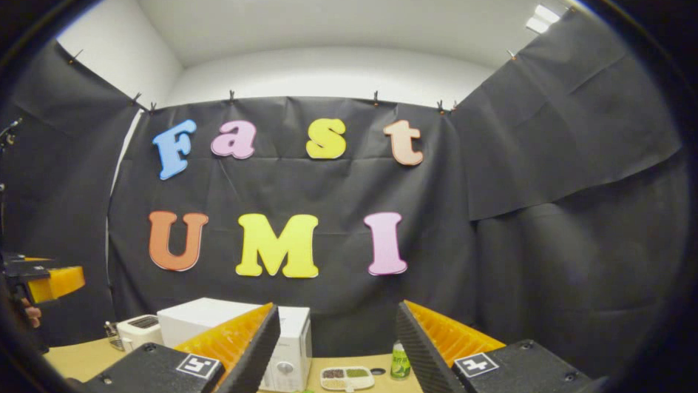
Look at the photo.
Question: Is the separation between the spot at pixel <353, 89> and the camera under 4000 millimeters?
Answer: yes

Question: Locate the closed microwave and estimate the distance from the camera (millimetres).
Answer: <290, 348>, 443 millimeters

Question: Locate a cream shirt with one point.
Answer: not in view

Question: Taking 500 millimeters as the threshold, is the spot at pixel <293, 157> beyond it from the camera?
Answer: yes

